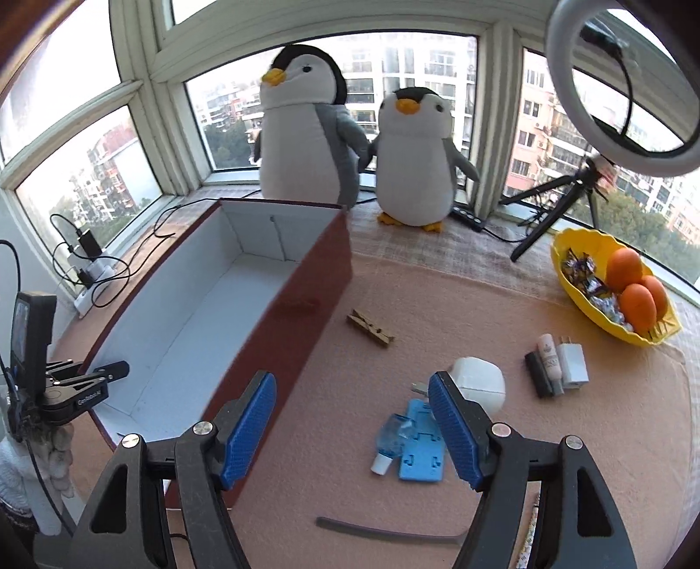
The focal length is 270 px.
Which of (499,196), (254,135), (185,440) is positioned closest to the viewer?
(185,440)

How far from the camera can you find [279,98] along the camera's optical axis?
292 millimetres

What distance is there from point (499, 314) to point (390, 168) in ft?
0.794

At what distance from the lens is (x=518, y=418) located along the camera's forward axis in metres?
0.212

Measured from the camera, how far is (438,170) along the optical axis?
1.037ft

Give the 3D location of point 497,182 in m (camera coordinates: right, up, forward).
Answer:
(0.236, 0.197, 0.358)

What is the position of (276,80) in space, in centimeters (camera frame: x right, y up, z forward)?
(-10.4, 30.8, 26.7)

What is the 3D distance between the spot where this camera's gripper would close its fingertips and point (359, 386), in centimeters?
13.3

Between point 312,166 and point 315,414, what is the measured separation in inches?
13.12

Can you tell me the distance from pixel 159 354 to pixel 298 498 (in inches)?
9.49

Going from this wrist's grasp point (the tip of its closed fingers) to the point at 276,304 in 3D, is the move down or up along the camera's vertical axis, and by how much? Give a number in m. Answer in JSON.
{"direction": "up", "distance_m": 0.036}

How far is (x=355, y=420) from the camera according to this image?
23.4 centimetres

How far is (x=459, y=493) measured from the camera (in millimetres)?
179

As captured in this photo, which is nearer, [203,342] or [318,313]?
[318,313]

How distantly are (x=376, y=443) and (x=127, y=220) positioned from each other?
0.749 meters

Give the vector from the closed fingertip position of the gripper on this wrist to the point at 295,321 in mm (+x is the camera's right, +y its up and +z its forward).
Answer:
(-49, 22, 100)

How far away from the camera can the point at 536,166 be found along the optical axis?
0.335 metres

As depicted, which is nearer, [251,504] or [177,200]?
[251,504]

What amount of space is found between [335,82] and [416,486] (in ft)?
1.602

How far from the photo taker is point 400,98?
0.265 metres

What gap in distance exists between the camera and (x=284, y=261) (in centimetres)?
37.2

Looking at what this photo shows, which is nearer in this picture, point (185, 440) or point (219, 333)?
point (185, 440)

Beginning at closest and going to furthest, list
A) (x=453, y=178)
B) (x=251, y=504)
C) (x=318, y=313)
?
1. (x=251, y=504)
2. (x=318, y=313)
3. (x=453, y=178)

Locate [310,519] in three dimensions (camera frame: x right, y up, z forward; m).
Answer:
(-0.035, -0.186, 0.177)

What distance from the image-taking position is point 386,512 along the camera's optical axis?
177 millimetres

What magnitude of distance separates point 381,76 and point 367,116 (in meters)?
0.081

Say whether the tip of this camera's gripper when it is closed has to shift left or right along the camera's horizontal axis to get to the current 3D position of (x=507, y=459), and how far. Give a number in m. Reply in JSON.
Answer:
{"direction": "right", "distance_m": 0.042}
